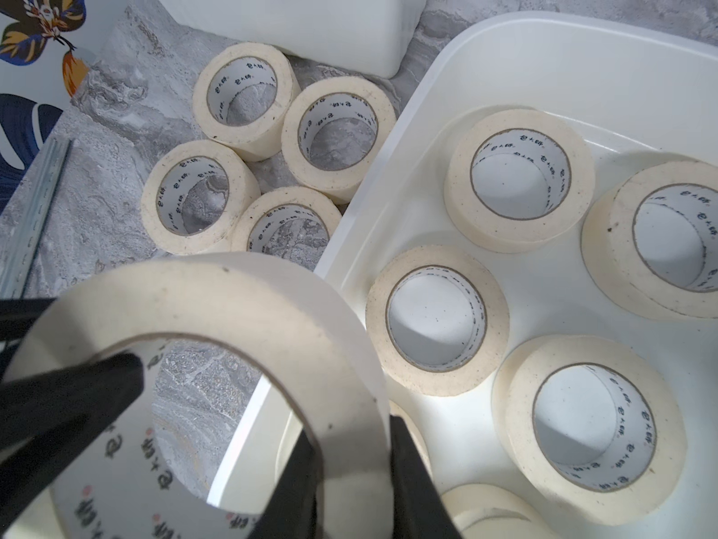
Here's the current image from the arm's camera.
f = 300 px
Checking: how far is the boxed rolls at 434,256 from my camera right now? Answer in a sentence. Answer: The depth of the boxed rolls at 434,256 is 10 in.
So which is further, the surface at 271,59 or the surface at 662,351? Answer in a sentence. Answer: Of the surface at 271,59 and the surface at 662,351, the one farther from the camera is the surface at 271,59.
camera to the surface at 690,336 distance pls
Answer in a sentence. Answer: Along the camera's viewing axis, the surface at 690,336 is 10 in out.
